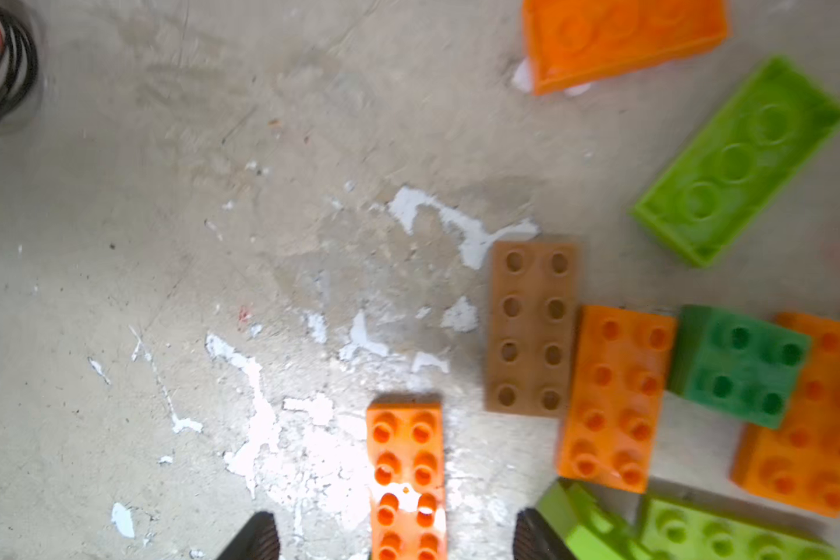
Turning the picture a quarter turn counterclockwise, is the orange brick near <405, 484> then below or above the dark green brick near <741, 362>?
Below
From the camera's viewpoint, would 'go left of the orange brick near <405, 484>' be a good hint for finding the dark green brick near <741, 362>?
No
